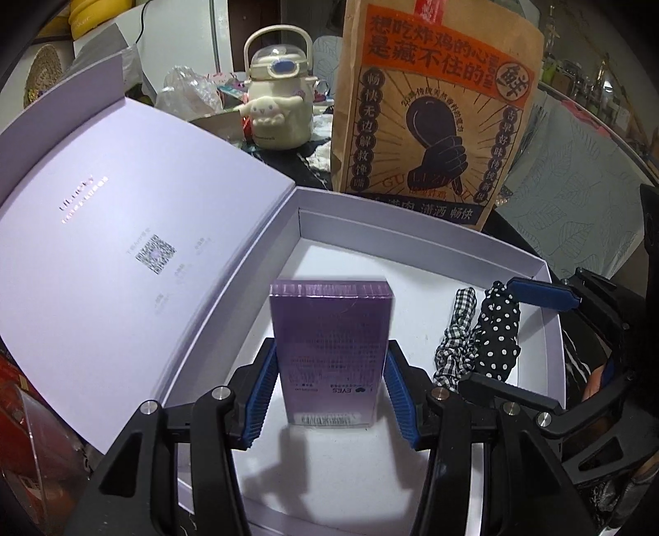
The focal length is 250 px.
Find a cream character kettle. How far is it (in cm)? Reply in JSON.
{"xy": [280, 84], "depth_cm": 24.9}
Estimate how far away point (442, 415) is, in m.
0.065
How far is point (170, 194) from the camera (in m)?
0.135
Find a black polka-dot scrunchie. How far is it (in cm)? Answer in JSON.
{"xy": [497, 349], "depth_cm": 12.6}
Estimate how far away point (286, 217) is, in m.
0.187
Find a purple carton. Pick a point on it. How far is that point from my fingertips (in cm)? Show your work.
Where the fingertips would meet: pixel (328, 344), depth: about 13.1 cm
Purple carton: pixel (330, 326), depth: about 10.5 cm
Ahead = object depth - fingertip depth = 10.5 - 13.1 = -2.6 cm
Right of the fingertips: about 0.1 cm
Down from the fingertips: about -1.5 cm
Total distance = sqrt(ahead^2 + right^2 + down^2) = sqrt((-2.6)^2 + 0.1^2 + (-1.5)^2) = 3.0 cm
